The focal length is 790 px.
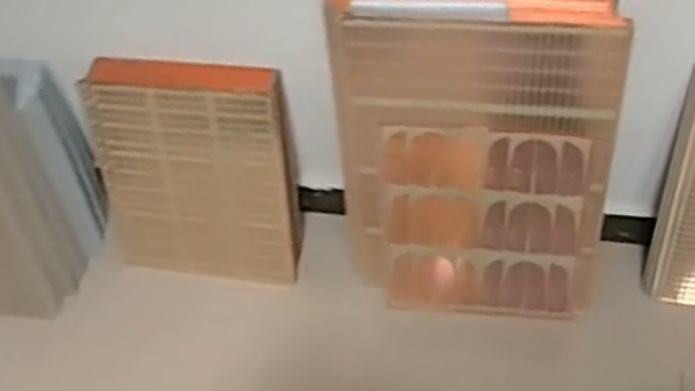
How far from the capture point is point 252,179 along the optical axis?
1465mm

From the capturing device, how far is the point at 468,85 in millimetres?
1175

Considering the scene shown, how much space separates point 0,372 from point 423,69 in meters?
1.358

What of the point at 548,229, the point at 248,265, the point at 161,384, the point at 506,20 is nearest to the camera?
the point at 506,20

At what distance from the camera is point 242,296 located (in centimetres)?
163.9

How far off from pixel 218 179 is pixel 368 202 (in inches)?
11.63

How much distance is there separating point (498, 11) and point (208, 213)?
721 mm

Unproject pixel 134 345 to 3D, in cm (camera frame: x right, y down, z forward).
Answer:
(-50.9, 35.8, 194.3)

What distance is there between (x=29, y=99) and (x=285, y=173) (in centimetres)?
47.1

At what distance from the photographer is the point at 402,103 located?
1223mm

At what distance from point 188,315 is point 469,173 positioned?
2.548 feet

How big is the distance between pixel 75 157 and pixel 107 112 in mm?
158

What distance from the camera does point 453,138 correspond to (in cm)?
126.4

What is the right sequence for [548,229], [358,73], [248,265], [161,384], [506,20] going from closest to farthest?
[506,20]
[358,73]
[548,229]
[248,265]
[161,384]

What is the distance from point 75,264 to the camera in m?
1.627

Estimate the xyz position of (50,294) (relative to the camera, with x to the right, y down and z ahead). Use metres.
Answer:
(-0.607, 0.200, 1.658)

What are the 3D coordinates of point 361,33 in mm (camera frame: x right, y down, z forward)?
(21, -237, 1142)

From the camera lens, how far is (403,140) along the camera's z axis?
128.1cm

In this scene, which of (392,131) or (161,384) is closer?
(392,131)

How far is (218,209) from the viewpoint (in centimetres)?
151.9

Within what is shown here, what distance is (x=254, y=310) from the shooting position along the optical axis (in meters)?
1.639

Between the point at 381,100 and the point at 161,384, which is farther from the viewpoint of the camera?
the point at 161,384

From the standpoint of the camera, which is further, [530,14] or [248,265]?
[248,265]
